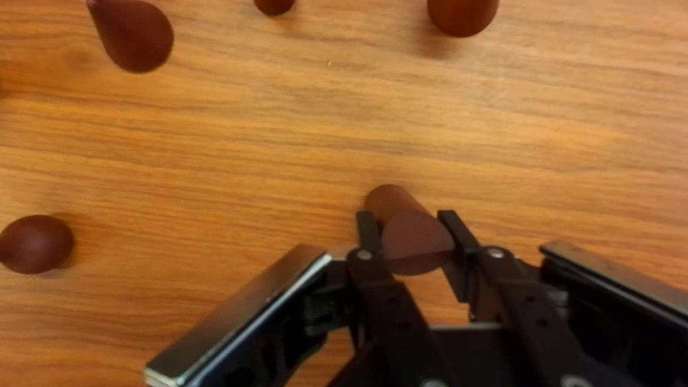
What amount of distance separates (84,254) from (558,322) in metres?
0.257

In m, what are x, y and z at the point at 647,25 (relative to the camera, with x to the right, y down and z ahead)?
(0.174, -0.096, 0.227)

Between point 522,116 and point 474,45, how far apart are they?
5.0cm

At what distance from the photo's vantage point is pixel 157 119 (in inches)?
9.42

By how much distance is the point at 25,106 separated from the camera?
242mm

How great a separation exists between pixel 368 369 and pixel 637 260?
221 millimetres

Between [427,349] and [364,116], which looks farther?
[364,116]

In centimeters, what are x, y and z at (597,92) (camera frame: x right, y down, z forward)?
(14.6, -5.9, 22.9)

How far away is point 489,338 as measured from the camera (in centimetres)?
9.2

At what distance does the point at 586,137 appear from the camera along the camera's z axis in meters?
0.230

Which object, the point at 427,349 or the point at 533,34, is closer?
the point at 427,349

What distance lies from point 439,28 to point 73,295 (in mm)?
272

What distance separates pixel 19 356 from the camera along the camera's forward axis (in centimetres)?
24.5

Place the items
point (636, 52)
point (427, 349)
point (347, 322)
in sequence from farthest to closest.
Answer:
1. point (636, 52)
2. point (347, 322)
3. point (427, 349)

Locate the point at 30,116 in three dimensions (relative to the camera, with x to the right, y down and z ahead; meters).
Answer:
(-0.190, -0.047, 0.242)

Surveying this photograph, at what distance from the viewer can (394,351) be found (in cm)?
7.8

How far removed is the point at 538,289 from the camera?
101 mm

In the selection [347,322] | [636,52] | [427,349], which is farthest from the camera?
[636,52]

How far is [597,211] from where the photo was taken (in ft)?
0.757

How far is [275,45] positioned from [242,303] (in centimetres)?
17.8

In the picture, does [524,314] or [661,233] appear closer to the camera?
[524,314]

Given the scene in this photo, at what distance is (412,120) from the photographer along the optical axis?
0.234m

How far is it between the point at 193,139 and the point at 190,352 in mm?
177
